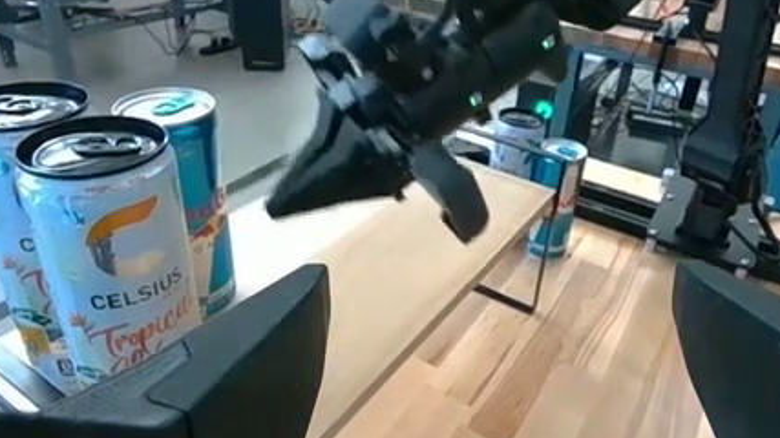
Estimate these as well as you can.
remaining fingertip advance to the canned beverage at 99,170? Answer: 10.8 cm
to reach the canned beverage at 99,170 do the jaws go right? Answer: no
